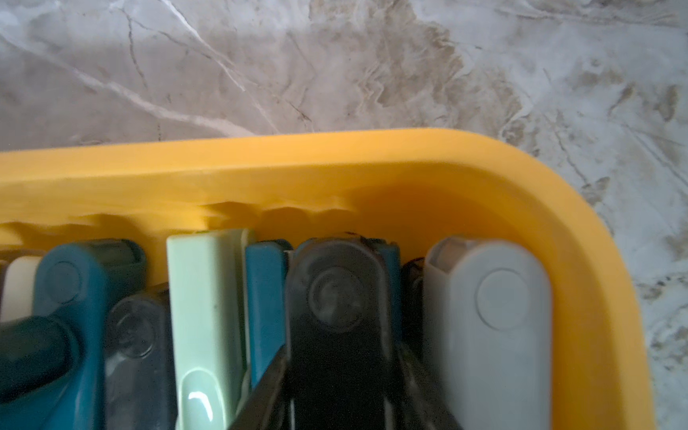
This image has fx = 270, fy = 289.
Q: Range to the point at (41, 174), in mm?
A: 68 millimeters
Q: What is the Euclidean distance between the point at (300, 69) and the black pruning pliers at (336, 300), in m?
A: 0.118 meters
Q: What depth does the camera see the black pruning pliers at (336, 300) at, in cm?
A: 7.1 centimeters
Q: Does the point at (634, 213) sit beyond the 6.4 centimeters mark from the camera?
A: Yes
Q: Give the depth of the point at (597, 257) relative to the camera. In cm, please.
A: 6.4 centimeters
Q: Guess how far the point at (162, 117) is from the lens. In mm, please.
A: 141 millimeters
